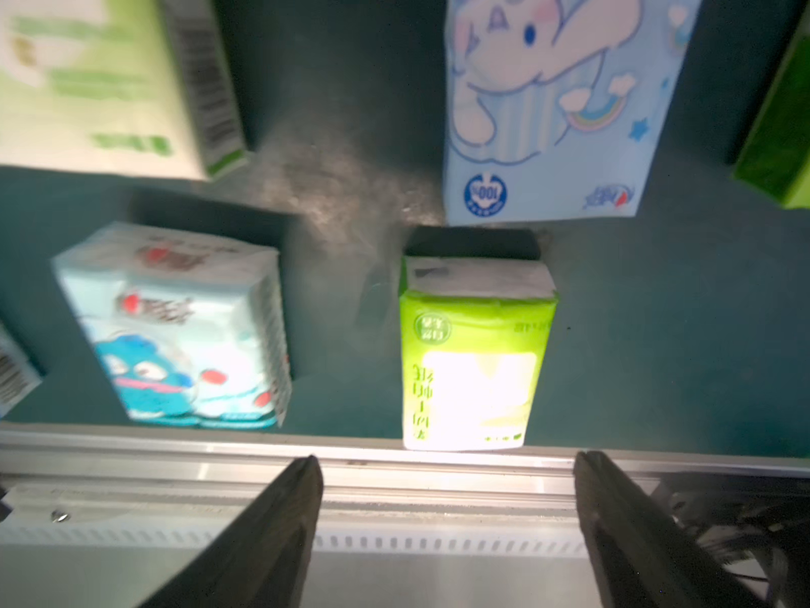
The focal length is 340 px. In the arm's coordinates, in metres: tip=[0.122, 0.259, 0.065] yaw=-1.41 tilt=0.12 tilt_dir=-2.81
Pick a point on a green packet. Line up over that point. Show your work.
Green packet: pixel (476, 307)
Spot straight below the gripper: (441, 388)
Gap right in the picture ≈ 0.011 m
Gap up in the picture ≈ 0.032 m
Picture right, in the arm's axes = (cos(yaw), sin(yaw)) = (cos(-1.41), sin(-1.41)) = (0.160, -0.987)
Picture up, in the arm's axes = (-sin(yaw), cos(yaw)) = (0.987, 0.160)
Move = gap right × picture right + gap up × picture up = 0.011 × (0.160, -0.987) + 0.032 × (0.987, 0.160) = (0.033, -0.006) m
New position = tip + move = (0.122, 0.259) + (0.033, -0.006) = (0.155, 0.253) m
Length of the move = √(0.033² + (-0.006)²) = 0.034 m
Lined up to begin with (within 0.02 m)? 0.034 ≥ 0.02, so no
